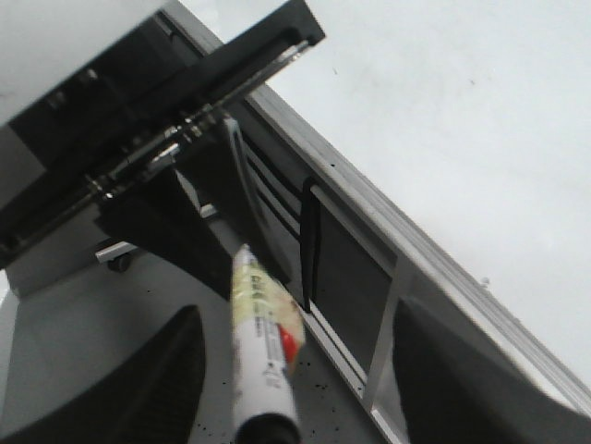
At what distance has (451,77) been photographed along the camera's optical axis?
0.987 ft

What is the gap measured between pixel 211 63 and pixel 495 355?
21.8cm

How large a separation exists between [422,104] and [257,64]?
0.549ft

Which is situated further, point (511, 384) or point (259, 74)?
point (259, 74)

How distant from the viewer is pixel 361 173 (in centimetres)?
32.7

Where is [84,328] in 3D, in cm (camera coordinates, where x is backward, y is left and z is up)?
(-123.7, 58.4, -31.5)

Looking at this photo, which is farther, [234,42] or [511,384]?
[234,42]

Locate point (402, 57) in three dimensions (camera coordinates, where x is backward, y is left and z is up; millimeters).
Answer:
(-326, -74, 111)

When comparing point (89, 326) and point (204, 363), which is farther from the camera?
point (89, 326)

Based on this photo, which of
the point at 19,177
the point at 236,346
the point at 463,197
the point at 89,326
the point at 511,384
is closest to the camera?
the point at 511,384

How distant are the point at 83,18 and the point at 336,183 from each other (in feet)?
0.81

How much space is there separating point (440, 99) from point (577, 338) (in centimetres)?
16.3

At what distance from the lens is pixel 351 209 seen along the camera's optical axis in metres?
0.34

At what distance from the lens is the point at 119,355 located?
118.5cm

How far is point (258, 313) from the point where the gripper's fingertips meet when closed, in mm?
26

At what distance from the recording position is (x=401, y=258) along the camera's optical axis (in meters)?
0.30

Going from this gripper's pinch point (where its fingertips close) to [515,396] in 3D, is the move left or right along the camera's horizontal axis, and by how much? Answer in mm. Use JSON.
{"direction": "right", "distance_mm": 33}

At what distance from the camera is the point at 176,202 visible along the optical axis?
0.18 m

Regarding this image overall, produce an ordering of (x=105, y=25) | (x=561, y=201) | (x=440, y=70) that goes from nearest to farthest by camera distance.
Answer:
(x=105, y=25) → (x=561, y=201) → (x=440, y=70)

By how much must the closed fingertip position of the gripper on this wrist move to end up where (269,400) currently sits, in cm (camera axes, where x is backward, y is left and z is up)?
(1.1, 0.8, -1.2)

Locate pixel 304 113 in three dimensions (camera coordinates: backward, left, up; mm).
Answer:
(-370, -4, 81)

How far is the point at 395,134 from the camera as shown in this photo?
1.040 ft

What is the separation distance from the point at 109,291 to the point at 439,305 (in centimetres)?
121.0

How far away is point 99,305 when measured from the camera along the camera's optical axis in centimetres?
128.2

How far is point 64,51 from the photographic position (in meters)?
0.10

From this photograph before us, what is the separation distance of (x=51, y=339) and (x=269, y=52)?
4.254 ft

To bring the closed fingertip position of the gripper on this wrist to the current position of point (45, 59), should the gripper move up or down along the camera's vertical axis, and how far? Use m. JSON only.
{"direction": "up", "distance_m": 0.064}
